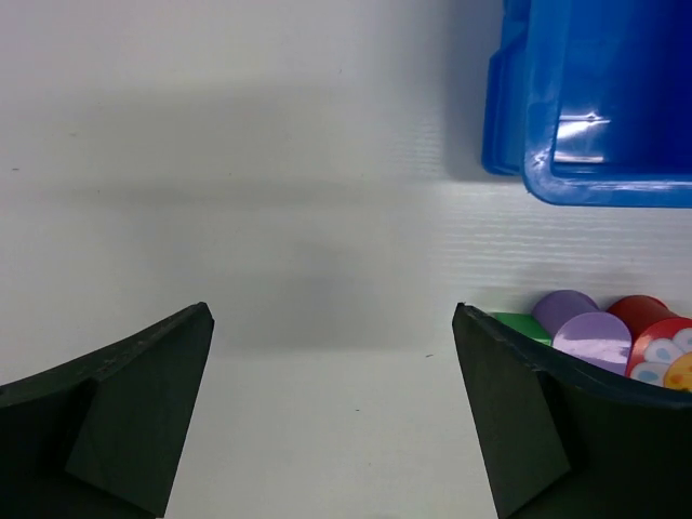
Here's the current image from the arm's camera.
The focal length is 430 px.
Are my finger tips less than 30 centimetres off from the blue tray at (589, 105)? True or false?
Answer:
true
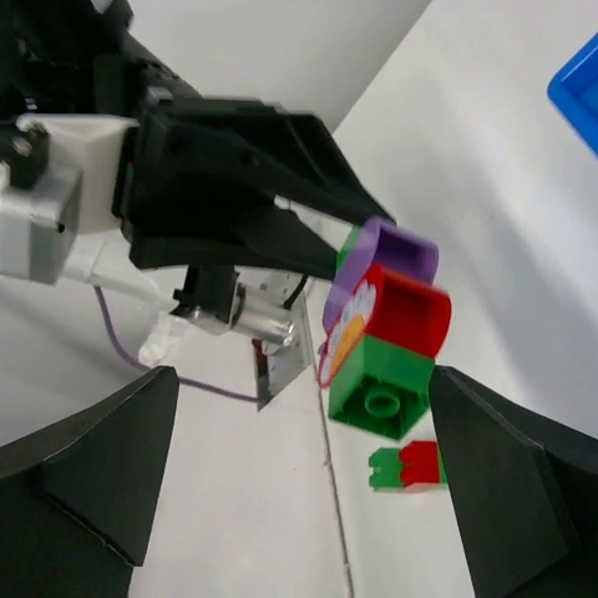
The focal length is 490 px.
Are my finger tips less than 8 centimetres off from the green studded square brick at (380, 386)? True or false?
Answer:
true
